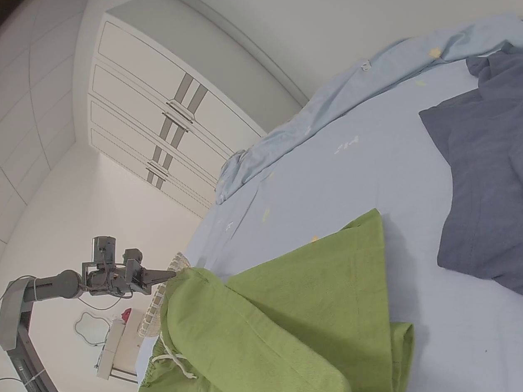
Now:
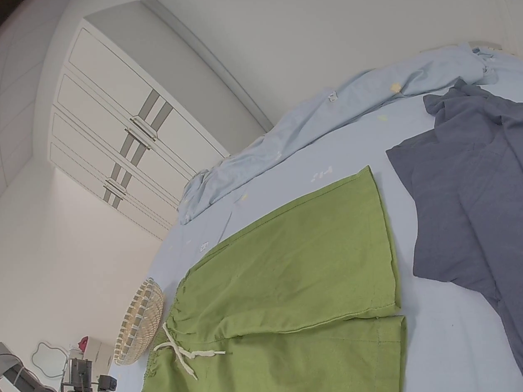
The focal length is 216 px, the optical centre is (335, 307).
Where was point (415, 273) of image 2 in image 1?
[441, 262]
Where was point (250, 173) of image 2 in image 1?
[280, 150]
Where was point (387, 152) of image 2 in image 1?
[421, 113]
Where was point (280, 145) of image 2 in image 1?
[310, 119]
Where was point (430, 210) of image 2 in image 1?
[471, 177]
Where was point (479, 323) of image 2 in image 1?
out of view
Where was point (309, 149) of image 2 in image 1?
[339, 121]
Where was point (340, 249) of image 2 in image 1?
[349, 227]
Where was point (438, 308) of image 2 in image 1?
[468, 319]
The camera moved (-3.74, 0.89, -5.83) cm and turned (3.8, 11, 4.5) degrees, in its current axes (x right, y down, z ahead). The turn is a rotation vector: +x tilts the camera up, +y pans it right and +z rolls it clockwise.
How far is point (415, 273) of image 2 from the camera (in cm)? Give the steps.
Match in image 1: (441, 262)
Lens distortion: too large to triangulate
Depth ≈ 20.2 cm
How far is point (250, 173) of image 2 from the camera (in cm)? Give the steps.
Match in image 1: (280, 150)
Lens distortion: too large to triangulate
Depth ≈ 62.5 cm
